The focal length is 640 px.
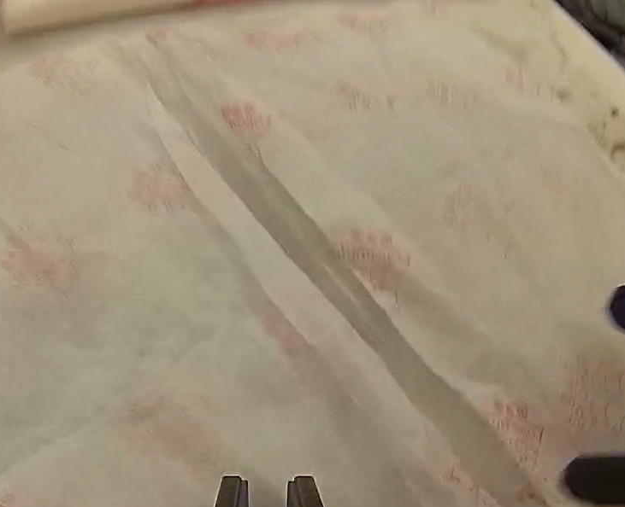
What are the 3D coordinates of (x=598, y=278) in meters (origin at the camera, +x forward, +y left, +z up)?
(0.248, -0.119, -0.008)

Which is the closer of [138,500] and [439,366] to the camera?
[138,500]

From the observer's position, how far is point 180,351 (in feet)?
0.634

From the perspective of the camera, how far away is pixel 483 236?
24.7cm

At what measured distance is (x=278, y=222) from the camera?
0.231m

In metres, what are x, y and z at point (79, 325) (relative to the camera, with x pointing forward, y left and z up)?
(0.192, 0.073, -0.022)

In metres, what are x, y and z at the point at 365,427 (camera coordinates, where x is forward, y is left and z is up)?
(0.190, -0.017, -0.053)

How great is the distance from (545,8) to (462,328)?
0.275m

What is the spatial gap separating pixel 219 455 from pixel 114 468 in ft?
0.100

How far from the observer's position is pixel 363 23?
0.324 m

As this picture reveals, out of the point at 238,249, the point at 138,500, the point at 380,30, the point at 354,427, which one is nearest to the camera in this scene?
the point at 138,500

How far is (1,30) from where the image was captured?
27.6 centimetres

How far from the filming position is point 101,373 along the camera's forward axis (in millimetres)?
184

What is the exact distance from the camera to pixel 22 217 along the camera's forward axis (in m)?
0.213

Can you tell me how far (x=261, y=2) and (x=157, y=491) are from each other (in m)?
0.252

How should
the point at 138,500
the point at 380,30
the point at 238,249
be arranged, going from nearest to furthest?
the point at 138,500 → the point at 238,249 → the point at 380,30

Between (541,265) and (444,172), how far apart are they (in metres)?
0.056

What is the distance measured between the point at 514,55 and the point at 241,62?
157 millimetres

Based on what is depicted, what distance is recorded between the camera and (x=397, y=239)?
0.237 m

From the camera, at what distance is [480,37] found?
0.342 metres

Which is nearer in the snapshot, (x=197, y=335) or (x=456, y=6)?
(x=197, y=335)

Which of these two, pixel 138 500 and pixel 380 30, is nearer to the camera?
pixel 138 500
